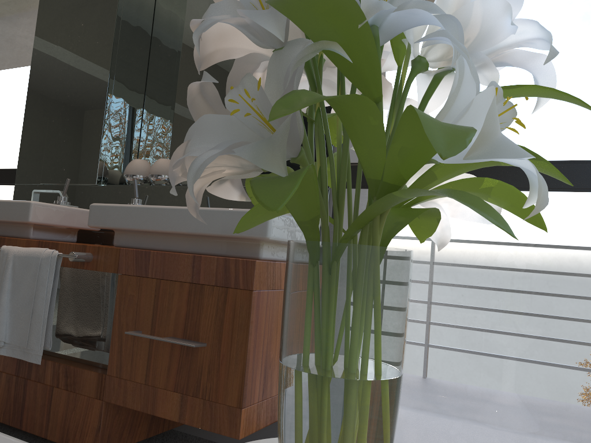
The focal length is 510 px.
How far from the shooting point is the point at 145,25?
102 inches

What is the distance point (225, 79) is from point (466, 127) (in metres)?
1.82

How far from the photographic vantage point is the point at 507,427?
5.97 meters

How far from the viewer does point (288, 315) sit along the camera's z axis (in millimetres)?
541

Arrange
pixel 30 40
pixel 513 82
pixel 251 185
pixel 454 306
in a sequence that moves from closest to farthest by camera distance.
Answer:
pixel 251 185, pixel 513 82, pixel 454 306, pixel 30 40

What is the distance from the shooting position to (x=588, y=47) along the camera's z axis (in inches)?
152

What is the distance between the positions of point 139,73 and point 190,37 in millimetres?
321

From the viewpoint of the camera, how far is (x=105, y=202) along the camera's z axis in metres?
2.35

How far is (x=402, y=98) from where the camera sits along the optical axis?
1.87 feet

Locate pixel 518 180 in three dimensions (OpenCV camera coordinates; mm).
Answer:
(688, -110, 1579)

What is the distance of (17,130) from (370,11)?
5175mm

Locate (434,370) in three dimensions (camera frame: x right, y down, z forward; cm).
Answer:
(101, 113, 374)

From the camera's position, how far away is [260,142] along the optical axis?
0.46m

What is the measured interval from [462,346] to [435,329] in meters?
0.22

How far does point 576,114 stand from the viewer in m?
3.78

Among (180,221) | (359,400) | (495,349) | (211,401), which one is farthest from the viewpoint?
(495,349)

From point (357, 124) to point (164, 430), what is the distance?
5.64ft

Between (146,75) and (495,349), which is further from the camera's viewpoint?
(495,349)

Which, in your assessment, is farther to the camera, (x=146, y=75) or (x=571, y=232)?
(x=571, y=232)

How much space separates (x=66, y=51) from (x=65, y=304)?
4.65 ft

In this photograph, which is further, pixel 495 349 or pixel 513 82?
pixel 513 82

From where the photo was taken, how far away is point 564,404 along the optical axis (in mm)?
6165

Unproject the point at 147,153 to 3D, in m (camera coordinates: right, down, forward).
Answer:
(-0.74, -0.31, 2.56)
